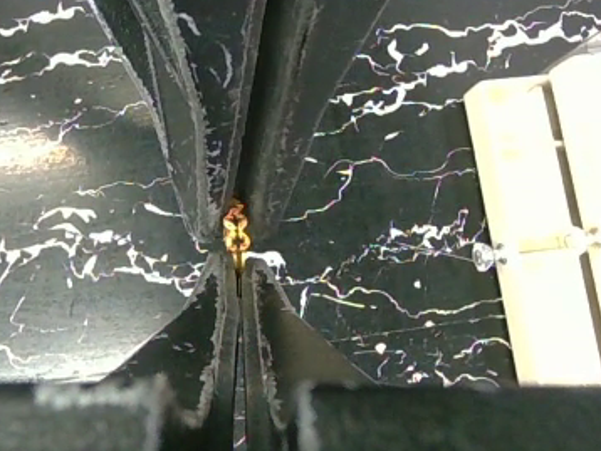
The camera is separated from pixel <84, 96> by 42.9 cm.
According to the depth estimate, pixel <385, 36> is 46.8 cm from the camera.
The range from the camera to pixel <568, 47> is 48.9 cm.
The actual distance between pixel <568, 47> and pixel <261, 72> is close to 43.8 cm.
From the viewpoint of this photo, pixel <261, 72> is 11.5 cm away.
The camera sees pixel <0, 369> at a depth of 40.0 cm.
